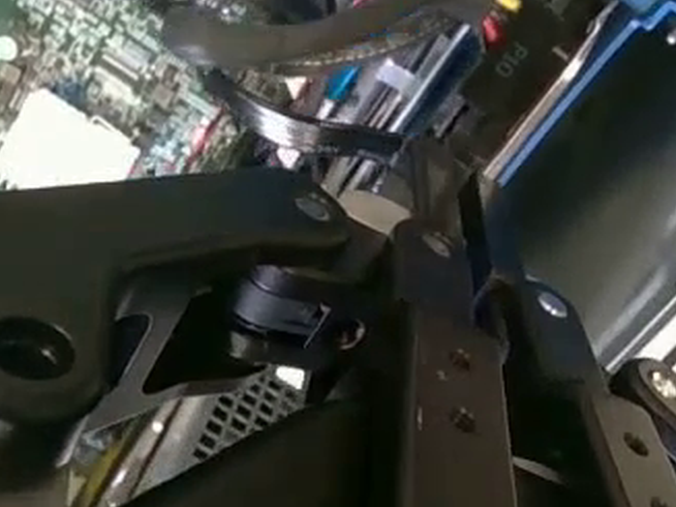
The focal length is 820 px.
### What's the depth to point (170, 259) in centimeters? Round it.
10

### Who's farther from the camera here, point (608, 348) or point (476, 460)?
point (608, 348)

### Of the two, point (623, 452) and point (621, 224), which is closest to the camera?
point (623, 452)

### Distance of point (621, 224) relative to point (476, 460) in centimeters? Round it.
15

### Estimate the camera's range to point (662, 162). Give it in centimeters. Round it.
21

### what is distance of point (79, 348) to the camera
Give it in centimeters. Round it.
8

